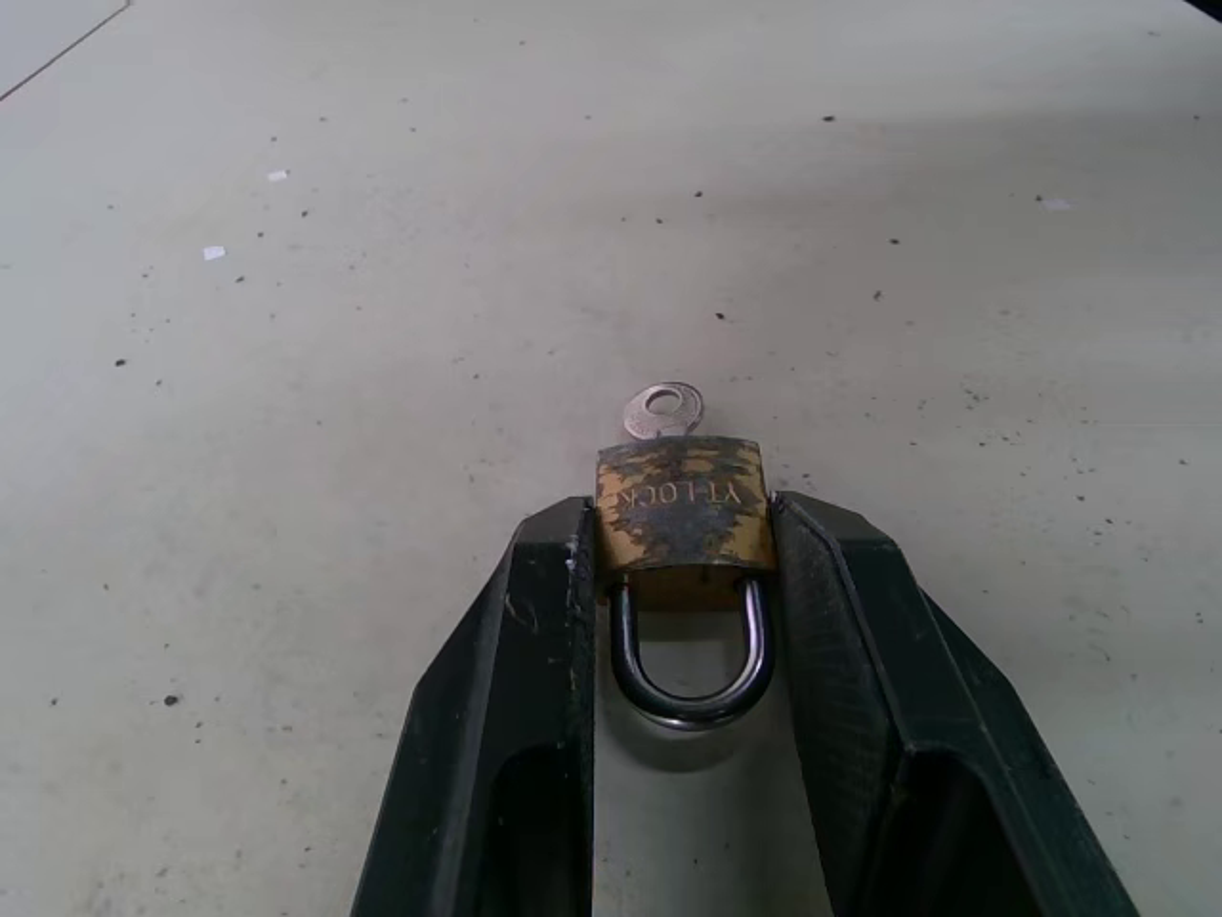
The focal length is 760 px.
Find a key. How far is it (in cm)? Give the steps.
Pixel: (661, 413)
Opposite edges: (624, 415), (702, 405)
Size in pixels = sqrt((702 - 624)**2 + (415 - 405)**2) = 79 px
Physical size ~ 1.2 cm
Distance from the camera = focal length * physical size / size in pixels = 760 * 1.2 / 79 = 11.5 cm
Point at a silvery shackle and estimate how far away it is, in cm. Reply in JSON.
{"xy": [694, 658], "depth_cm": 9.2}
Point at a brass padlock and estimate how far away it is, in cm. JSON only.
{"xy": [686, 511], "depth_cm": 9.3}
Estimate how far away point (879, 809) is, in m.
0.061
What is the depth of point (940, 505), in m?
0.108
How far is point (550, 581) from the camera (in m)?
0.074
